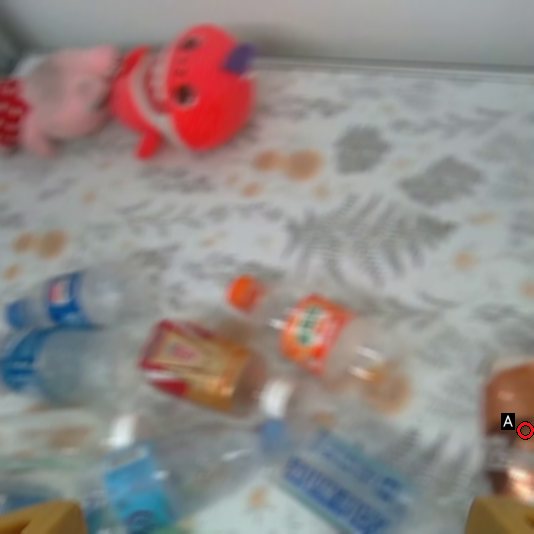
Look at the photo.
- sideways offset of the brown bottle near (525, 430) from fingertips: 0.16 m right
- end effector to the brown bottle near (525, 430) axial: 0.22 m
